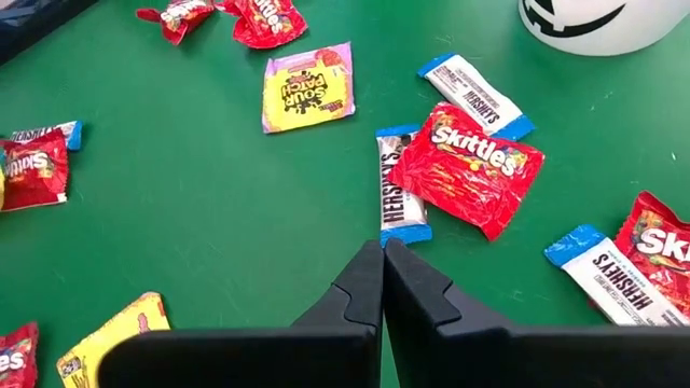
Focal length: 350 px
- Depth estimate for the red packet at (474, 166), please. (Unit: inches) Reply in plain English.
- The red packet at (474, 166) has a depth from the camera of 8.9 in.
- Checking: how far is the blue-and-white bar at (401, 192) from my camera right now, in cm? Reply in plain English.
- The estimated depth of the blue-and-white bar at (401, 192) from the camera is 23.5 cm.
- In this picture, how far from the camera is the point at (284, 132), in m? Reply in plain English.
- The camera is separated from the point at (284, 132) by 0.289 m.
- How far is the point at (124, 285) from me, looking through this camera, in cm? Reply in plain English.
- In camera coordinates, the point at (124, 285) has a depth of 26.4 cm.
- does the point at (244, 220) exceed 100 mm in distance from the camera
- yes
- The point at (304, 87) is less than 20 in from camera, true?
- yes
